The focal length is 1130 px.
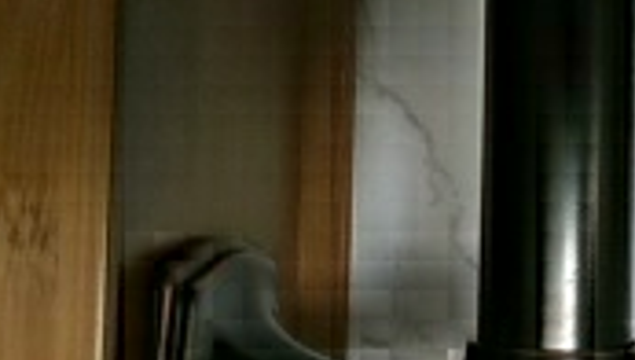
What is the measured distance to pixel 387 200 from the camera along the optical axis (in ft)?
0.747

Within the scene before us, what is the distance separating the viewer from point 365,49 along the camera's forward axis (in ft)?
0.753

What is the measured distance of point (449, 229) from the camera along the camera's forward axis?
0.739 feet

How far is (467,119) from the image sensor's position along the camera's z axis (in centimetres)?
22.5

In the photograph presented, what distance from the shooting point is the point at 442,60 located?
226 mm
